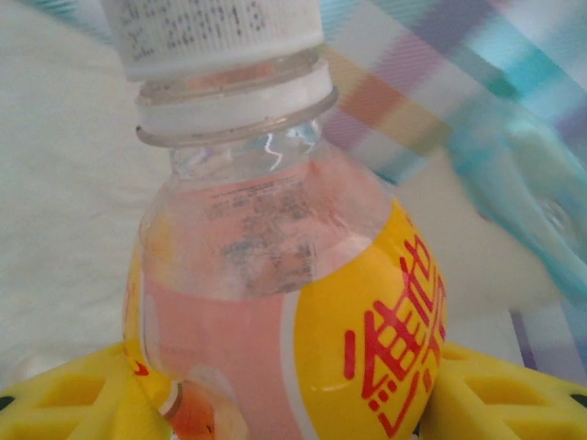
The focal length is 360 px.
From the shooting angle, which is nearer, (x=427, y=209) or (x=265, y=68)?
(x=265, y=68)

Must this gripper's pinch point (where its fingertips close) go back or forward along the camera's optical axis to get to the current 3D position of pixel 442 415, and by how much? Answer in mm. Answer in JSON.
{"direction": "back", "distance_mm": 18}

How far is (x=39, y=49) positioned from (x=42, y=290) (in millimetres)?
335

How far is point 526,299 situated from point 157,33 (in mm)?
479

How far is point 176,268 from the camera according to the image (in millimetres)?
65

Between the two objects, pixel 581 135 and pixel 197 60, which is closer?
pixel 197 60

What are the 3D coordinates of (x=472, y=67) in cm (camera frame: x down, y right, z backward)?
(-24.9, 29.9, -57.8)

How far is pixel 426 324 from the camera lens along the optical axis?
6.4cm

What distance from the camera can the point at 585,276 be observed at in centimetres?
35.5

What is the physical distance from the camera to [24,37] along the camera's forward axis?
476mm

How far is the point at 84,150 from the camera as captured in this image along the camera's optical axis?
44.9 centimetres

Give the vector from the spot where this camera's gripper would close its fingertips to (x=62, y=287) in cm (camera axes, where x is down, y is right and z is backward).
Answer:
(3.4, -23.5, -27.7)

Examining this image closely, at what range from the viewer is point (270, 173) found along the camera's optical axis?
7.1cm

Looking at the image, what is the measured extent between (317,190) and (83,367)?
60 millimetres

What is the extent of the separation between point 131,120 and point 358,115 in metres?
0.394

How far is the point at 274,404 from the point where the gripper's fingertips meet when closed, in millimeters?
40

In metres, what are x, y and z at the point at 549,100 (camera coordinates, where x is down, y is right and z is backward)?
(-0.211, 0.456, -0.620)

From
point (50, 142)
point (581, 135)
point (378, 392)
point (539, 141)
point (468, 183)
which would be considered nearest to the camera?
point (378, 392)

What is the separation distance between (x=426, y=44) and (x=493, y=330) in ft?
1.897

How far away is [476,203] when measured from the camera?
391 mm

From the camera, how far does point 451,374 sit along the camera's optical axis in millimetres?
72

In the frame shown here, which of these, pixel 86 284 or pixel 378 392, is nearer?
pixel 378 392

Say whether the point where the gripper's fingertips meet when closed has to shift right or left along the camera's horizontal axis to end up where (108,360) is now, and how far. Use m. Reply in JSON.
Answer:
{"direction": "left", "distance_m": 0.039}

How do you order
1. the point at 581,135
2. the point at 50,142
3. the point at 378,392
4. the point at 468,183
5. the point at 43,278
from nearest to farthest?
the point at 378,392 < the point at 43,278 < the point at 468,183 < the point at 50,142 < the point at 581,135

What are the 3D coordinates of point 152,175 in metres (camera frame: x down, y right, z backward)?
(-0.062, -0.183, -0.485)

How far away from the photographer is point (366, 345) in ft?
0.184

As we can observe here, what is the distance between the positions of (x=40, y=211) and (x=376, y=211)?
17.02 inches
